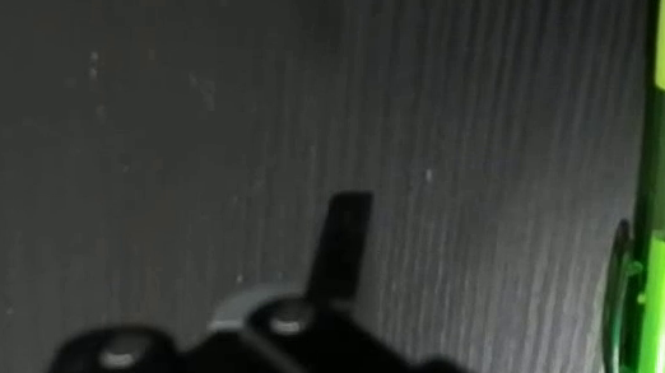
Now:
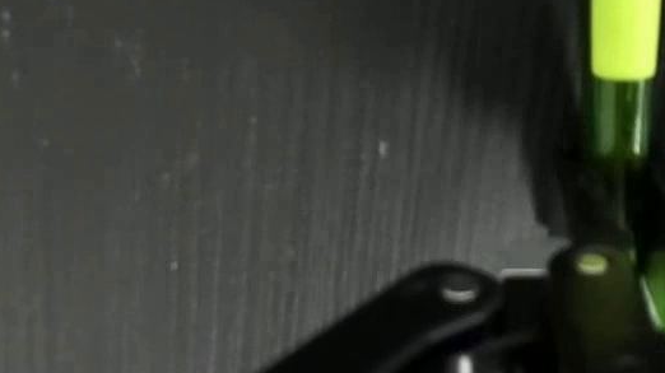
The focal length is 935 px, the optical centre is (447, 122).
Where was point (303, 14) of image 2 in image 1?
[360, 56]
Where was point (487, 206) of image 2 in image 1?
[522, 230]
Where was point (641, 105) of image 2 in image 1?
moved
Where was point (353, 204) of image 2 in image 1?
[402, 224]
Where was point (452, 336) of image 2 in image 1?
on the gripper
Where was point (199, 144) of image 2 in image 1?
[264, 170]
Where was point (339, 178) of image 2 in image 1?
[389, 201]
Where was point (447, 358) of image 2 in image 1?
on the gripper
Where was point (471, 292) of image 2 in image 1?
on the gripper
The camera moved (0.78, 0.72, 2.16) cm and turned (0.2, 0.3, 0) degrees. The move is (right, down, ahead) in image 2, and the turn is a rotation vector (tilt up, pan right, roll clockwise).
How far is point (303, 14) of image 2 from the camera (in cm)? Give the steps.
Match in image 1: (360, 56)
Lens distortion: small
With the camera's turn undone = (360, 56) rotated by (-0.2, -0.3, 0) degrees = (355, 59)
Shift in x = 355 - 303 = 52 px
Pixels from centre = 355 - 447 = -92 px
Depth = (focal length * move right - pixels from centre * move ahead) / shift = (935 * 0.78 - (-92) * 2.16) / 52 = (729.3 - (-198.72)) / 52 = 928.02 / 52 = 17.8 cm
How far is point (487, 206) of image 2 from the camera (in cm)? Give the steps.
Match in image 1: (522, 230)
Lens distortion: small
With the camera's turn undone = (522, 230) rotated by (-0.2, -0.3, 0) degrees = (517, 233)
Shift in x = 517 - 487 = 30 px
Pixels from centre = 517 - 447 = 70 px
Depth = (focal length * move right - pixels from centre * move ahead) / shift = (935 * 0.78 - 70 * 2.16) / 30 = (729.3 - 151.2) / 30 = 578.1 / 30 = 19.3 cm
